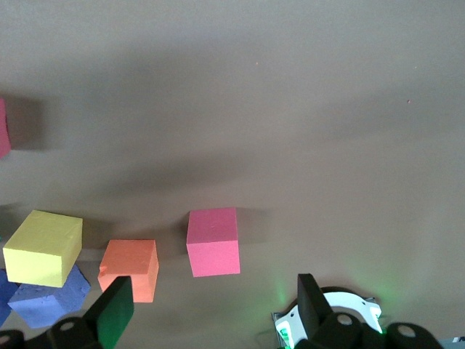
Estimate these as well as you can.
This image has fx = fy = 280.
**Question:** If the gripper moves 100 millimetres in the direction it points, is it still short of the yellow block at (41,252), or not?
**Answer:** Yes

**Question:** which way to nudge the arm for the chipped blue block at (41,305), left or right
**Answer:** Left

**Question:** in gripper frame, up/down to the chipped blue block at (41,305) (millimetres)?
**Answer:** Down by 131 millimetres

